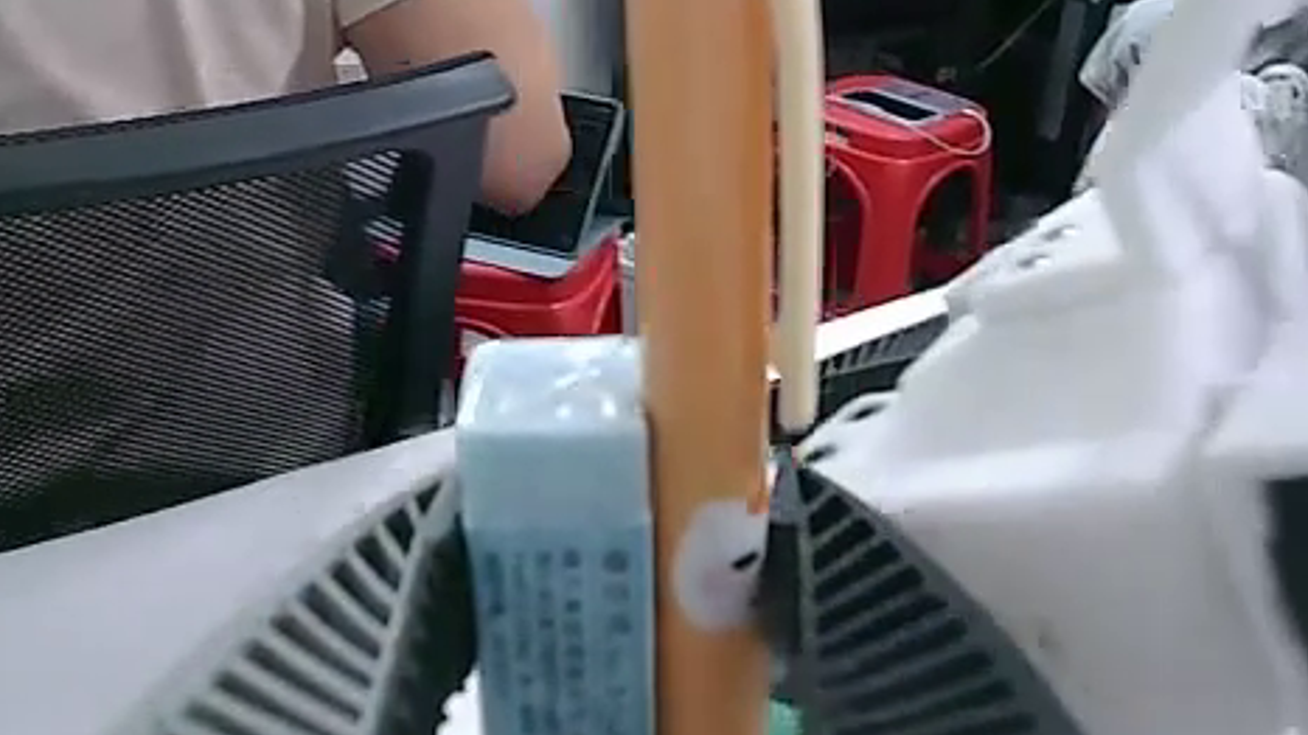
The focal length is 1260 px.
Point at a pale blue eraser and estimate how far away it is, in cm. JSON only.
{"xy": [554, 475], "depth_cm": 11.0}
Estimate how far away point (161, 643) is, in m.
0.418
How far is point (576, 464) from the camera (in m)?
0.109
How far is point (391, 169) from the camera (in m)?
0.511
